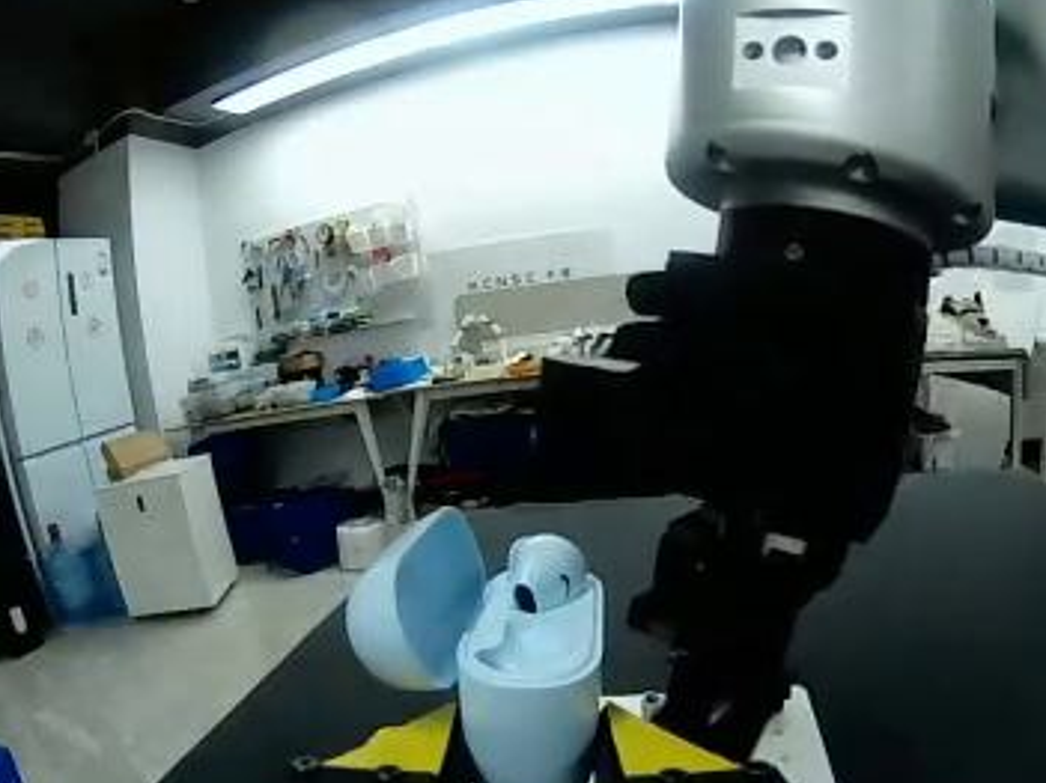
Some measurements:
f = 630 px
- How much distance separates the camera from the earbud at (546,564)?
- It's about 4 in away.
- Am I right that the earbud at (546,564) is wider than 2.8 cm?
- no
